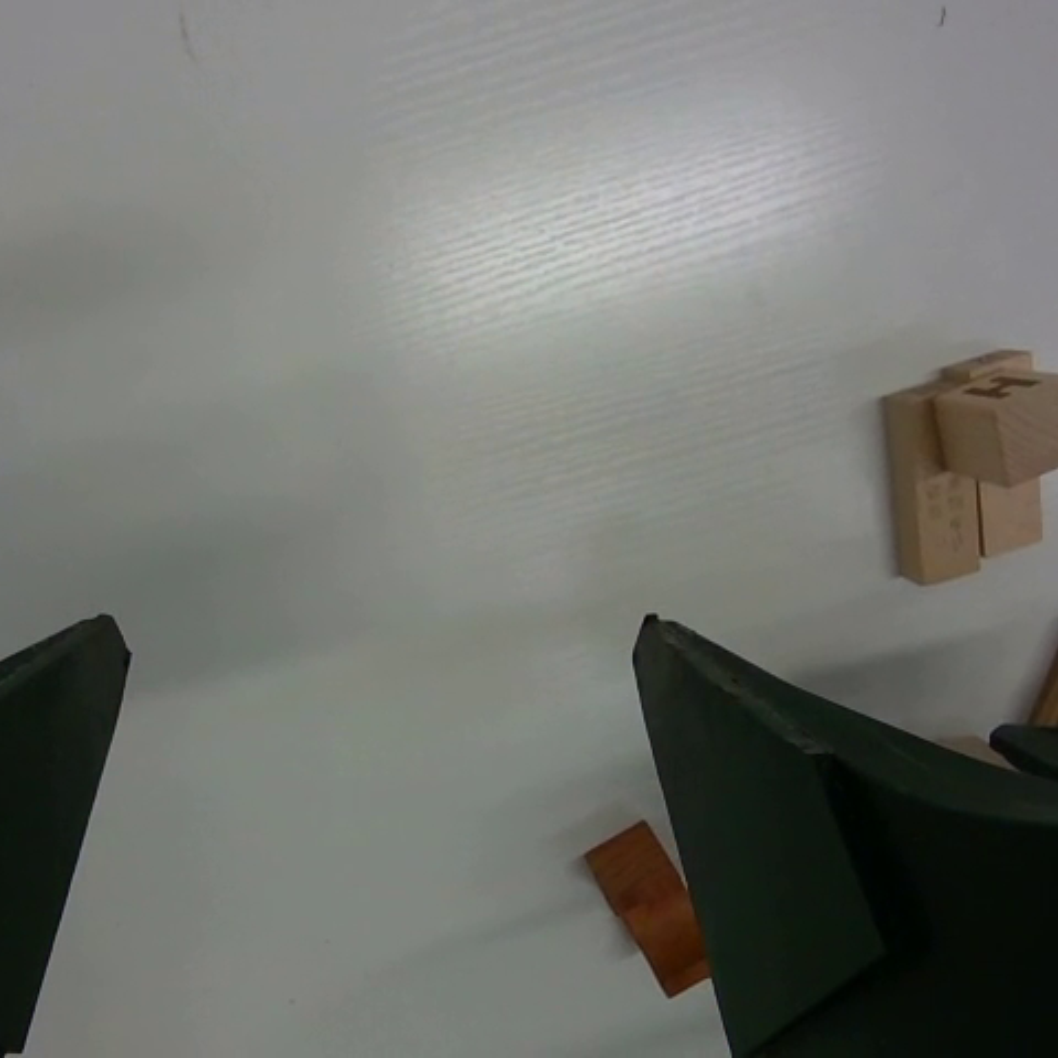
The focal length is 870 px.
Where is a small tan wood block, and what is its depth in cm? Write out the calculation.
Position in the image: (931, 501)
Endpoints: (923, 386), (942, 581)
Span in pixels = √((942 − 923)² + (581 − 386)²) = 196 px
True span ≈ 7.6 cm
Depth = focal length × true span / span in pixels = 870 × 7.6 / 196 = 33.7 cm
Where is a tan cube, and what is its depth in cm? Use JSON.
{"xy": [1010, 424], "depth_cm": 28.3}
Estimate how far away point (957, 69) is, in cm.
29.1
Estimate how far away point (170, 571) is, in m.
0.305
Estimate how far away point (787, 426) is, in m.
0.319
